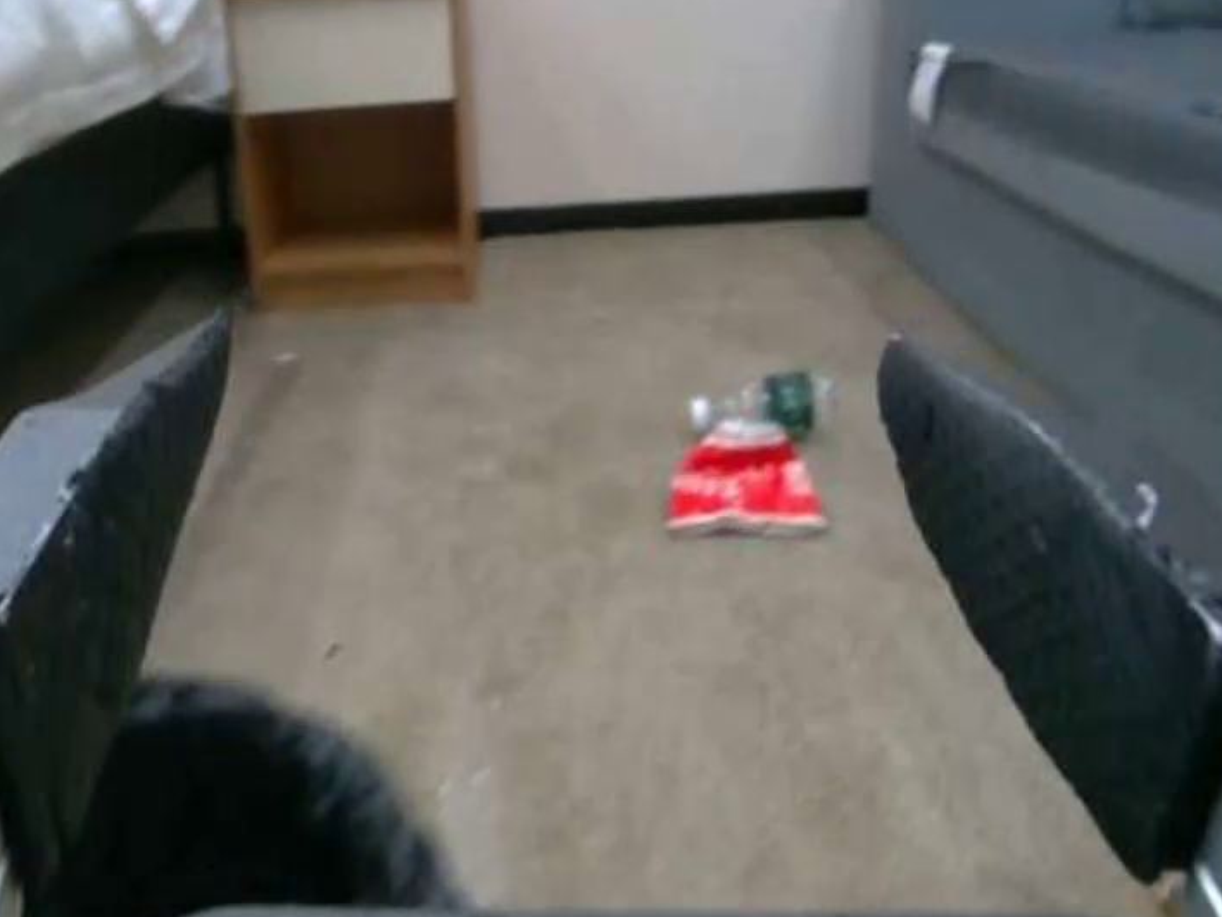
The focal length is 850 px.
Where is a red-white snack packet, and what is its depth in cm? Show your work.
Location: (741, 482)
Endpoints: (673, 478), (810, 478)
Span in the image = 810 − 673 = 137 px
True span ≈ 15.4 cm
Depth = focal length × true span / span in the image = 850 × 15.4 / 137 = 95.5 cm
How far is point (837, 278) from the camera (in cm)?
153.0
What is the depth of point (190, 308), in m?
1.602
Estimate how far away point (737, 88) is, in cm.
175.6
